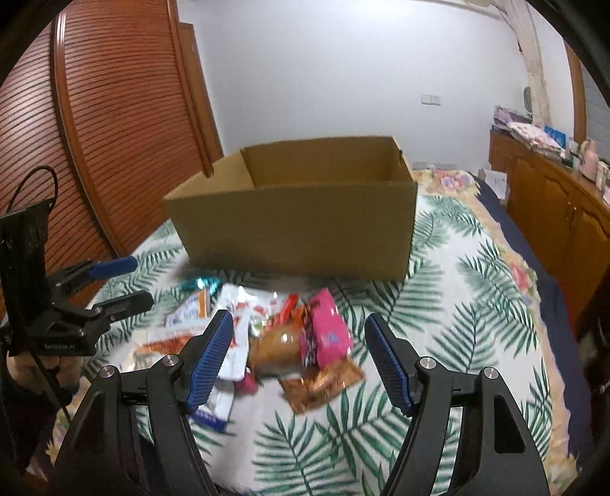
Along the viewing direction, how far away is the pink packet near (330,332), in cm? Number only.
18.4

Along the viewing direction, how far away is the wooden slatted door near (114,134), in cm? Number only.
60.2

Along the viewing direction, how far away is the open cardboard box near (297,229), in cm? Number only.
24.5

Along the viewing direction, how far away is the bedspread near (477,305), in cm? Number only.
20.3

